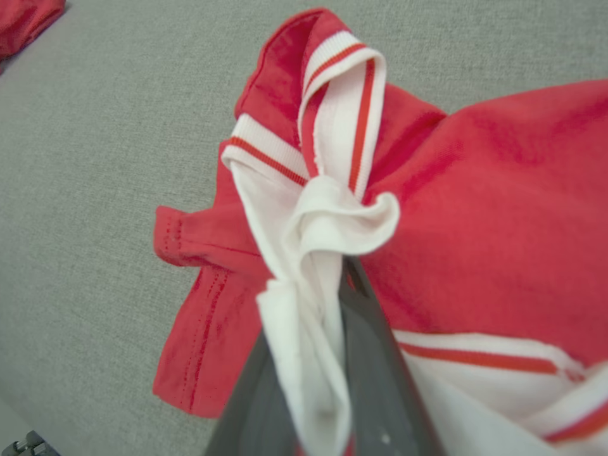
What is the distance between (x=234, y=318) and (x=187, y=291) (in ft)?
0.139

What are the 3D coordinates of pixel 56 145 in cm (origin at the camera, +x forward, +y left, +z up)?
(26.1, 20.6, 6.9)

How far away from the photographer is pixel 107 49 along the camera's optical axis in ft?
0.942

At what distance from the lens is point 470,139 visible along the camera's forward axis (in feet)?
0.390

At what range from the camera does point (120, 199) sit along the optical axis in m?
0.211

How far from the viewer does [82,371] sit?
0.625 ft

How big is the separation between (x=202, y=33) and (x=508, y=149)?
23.5cm

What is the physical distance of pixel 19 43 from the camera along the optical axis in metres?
0.378

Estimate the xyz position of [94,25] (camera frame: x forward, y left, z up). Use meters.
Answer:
(0.320, 0.218, 0.211)

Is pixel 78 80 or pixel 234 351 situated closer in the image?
pixel 234 351

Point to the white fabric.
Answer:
(313, 253)

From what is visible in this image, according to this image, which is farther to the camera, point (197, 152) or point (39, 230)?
point (39, 230)

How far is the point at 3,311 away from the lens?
23.4 centimetres

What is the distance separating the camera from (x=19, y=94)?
0.325m

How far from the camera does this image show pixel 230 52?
222mm

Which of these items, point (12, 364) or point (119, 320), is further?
point (12, 364)

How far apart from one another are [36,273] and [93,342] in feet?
0.275

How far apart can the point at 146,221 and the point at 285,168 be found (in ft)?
0.414
